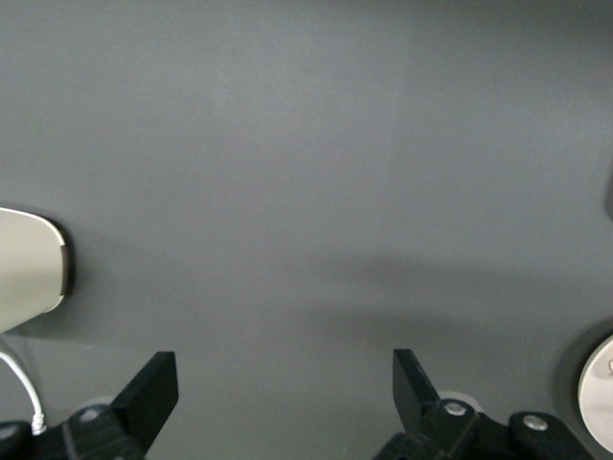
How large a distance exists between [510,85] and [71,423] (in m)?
0.485

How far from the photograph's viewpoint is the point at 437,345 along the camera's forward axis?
484 mm

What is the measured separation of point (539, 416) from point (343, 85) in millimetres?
400

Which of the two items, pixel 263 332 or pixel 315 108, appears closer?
pixel 315 108

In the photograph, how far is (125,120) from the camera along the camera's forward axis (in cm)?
45.7

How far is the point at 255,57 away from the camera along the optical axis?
1.417ft

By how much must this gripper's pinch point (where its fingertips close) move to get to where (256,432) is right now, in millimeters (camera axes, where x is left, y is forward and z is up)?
(66, 365, -223)

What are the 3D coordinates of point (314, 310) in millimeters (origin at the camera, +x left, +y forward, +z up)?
(-7, 487, -101)

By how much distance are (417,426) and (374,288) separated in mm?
374

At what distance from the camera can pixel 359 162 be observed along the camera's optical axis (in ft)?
1.464

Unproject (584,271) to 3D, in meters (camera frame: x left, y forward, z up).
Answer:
(-0.338, 0.452, -0.046)

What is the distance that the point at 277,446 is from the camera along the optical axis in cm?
53.1

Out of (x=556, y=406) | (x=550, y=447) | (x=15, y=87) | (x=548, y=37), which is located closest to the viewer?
(x=550, y=447)

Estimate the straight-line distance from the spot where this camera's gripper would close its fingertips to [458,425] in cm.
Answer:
8.4

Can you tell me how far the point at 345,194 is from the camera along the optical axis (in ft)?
1.492

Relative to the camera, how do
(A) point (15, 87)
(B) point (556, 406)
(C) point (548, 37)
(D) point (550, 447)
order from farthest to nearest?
1. (B) point (556, 406)
2. (A) point (15, 87)
3. (C) point (548, 37)
4. (D) point (550, 447)

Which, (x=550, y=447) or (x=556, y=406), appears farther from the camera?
(x=556, y=406)

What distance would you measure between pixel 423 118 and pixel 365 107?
0.069 metres

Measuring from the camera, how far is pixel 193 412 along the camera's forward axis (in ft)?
1.741

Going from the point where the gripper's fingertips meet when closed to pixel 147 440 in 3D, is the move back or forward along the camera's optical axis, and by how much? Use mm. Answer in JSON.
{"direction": "back", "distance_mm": 40}

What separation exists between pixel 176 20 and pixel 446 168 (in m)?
0.362

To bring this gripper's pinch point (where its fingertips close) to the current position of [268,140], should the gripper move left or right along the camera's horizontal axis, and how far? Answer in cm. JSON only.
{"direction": "left", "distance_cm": 3.9}

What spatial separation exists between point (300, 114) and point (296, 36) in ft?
0.283

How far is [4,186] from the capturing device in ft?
1.592

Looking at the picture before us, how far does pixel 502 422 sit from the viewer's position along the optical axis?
0.499 metres

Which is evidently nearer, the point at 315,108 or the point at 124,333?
the point at 315,108

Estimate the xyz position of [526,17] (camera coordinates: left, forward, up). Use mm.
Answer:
(-238, 404, 237)
